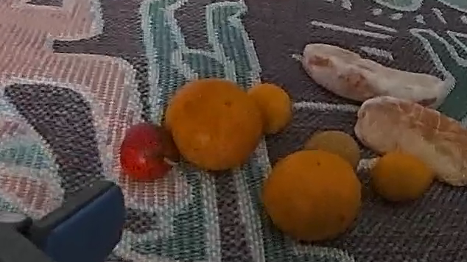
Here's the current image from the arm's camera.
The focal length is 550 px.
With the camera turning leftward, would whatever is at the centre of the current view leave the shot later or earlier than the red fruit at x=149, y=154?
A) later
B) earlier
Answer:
B) earlier
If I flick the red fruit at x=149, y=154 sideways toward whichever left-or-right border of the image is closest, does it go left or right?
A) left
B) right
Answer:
A) left
